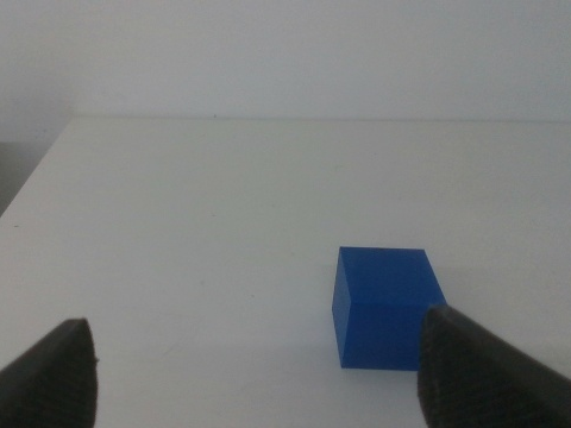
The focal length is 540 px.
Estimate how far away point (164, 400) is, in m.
0.293
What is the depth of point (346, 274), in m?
0.300
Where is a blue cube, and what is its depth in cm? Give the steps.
Pixel: (387, 306)
Edges: (386, 368), (390, 248)
Size in the image = √((390 − 386)² + (368 − 248)²) = 120 px
True size ≈ 6.8 cm
Distance = focal length × true size ÷ size in the image = 540 × 6.8 ÷ 120 = 30.6 cm
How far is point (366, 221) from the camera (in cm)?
44.6
